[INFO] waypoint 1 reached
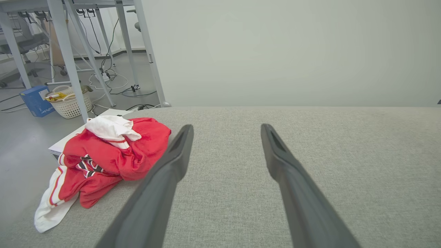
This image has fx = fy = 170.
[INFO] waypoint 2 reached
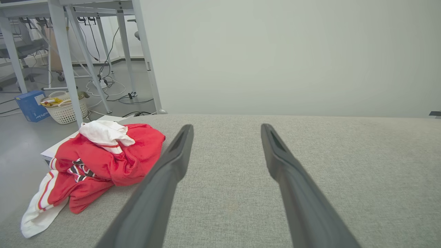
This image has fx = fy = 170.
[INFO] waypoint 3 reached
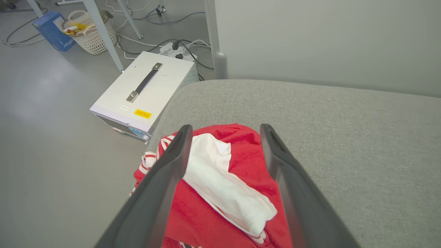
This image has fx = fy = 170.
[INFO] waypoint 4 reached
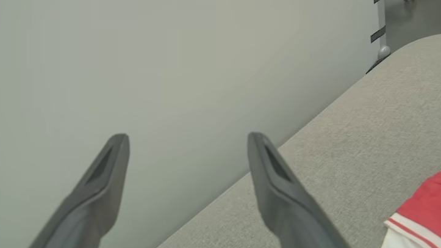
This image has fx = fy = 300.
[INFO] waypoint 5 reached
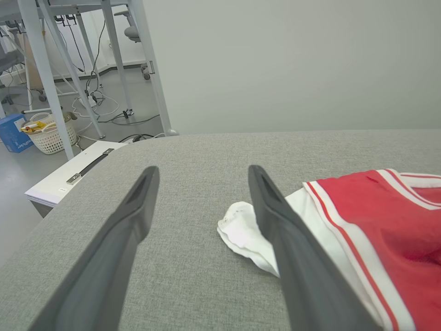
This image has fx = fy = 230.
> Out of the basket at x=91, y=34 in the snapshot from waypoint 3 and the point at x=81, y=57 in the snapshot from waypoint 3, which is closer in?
The basket at x=91, y=34 in the snapshot from waypoint 3 is closest.
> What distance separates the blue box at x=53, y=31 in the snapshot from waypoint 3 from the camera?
Depth: 0.969 metres.
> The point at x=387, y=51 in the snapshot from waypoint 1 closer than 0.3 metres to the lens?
no
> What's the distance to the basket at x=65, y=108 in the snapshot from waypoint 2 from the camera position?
Its depth is about 1.089 metres.
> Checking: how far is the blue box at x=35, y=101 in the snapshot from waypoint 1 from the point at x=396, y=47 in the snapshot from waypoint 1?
Straight line: 2.019 metres.
